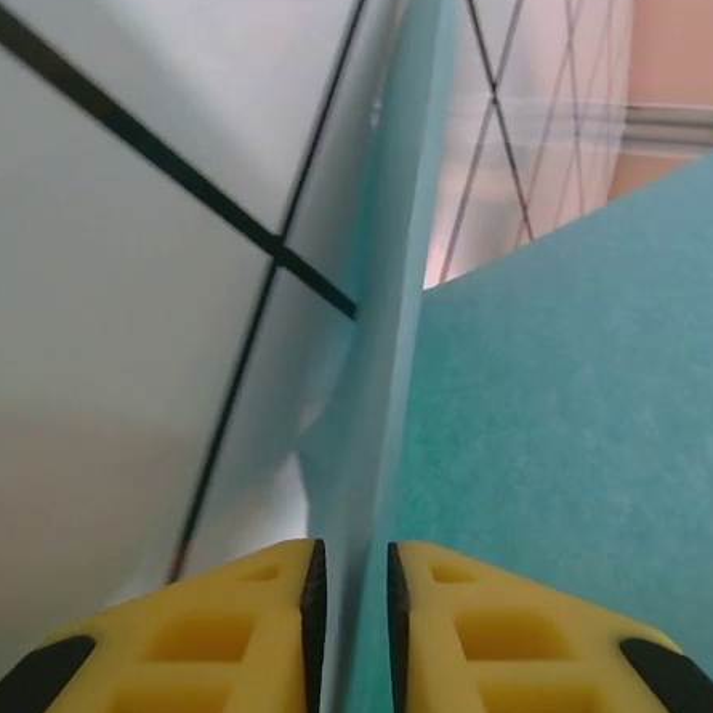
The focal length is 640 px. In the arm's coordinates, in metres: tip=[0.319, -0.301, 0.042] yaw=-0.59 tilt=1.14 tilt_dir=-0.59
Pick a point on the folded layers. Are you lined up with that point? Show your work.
Folded layers: at (608, 399)
Where the gripper would land if it went straight down: (179, 505)
Offset right in the picture ≈ 0.088 m
Offset up in the picture ≈ -0.012 m (measured parallel to the ground, though from here the point appears above the landing spot)
Picture right, in the arm's axes = (cos(yaw), sin(yaw)) = (cos(-0.59), sin(-0.59)) = (0.831, -0.556)
Picture up, in the arm's axes = (-sin(yaw), cos(yaw)) = (0.556, 0.831)
Move = offset right · picture right + offset up · picture up = 0.088 · (0.831, -0.556) + (-0.012) · (0.556, 0.831) = (0.066, -0.059) m
Goal = tip + move = (0.319, -0.301) + (0.066, -0.059) = (0.385, -0.360) m
Distance to move = √(0.066² + (-0.059)²) = 0.089 m
Lined up (within 0.02 m)? 0.089 ≥ 0.02, so no
